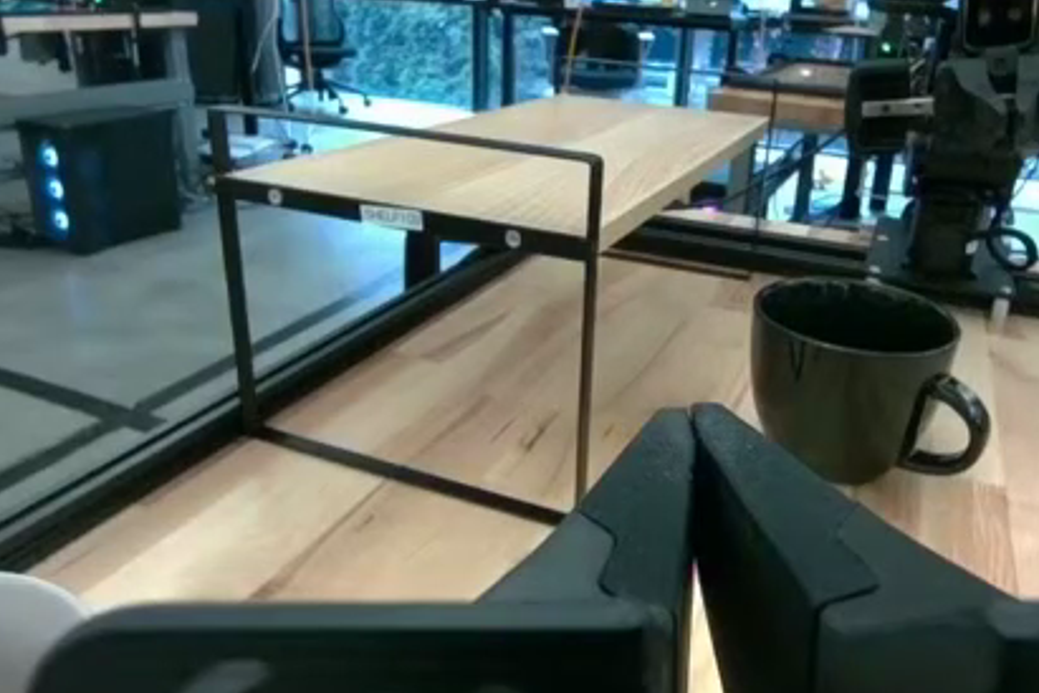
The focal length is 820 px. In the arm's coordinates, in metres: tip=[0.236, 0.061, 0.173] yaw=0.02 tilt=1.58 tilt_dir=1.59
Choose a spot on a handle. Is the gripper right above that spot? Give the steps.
Handle: pixel (946, 390)
Spot straight below the gripper: below the image
Error right in the image: about 0.172 m
Error up in the image: about 0.282 m
Image right, in the arm's axes = (cos(yaw), sin(yaw)) = (cos(0.02), sin(0.02)) = (1.000, 0.020)
Image up, in the arm's axes = (-sin(yaw), cos(yaw)) = (-0.020, 1.000)
Move = error right * image right + error up * image up = 0.172 * (1.000, 0.020) + 0.282 * (-0.020, 1.000) = (0.166, 0.285) m
New position = tip + move = (0.236, 0.061) + (0.166, 0.285) = (0.402, 0.346) m
Length of the move = sqrt(0.166^2 + 0.285^2) = 0.330 m
Lined up (within 0.02 m)? 0.330 >= 0.02, so no
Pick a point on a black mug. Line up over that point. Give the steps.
Black mug: pixel (830, 405)
Spot straight below the gripper: below the image
Error right in the image: about 0.113 m
Error up in the image: about 0.280 m
Image right, in the arm's axes = (cos(yaw), sin(yaw)) = (cos(0.02), sin(0.02)) = (1.000, 0.020)
Image up, in the arm's axes = (-sin(yaw), cos(yaw)) = (-0.020, 1.000)
Move = error right * image right + error up * image up = 0.113 * (1.000, 0.020) + 0.280 * (-0.020, 1.000) = (0.107, 0.282) m
New position = tip + move = (0.236, 0.061) + (0.107, 0.282) = (0.343, 0.343) m
Length of the move = sqrt(0.107^2 + 0.282^2) = 0.302 m
Lined up before the move (within 0.02 m)? 0.302 >= 0.02, so no
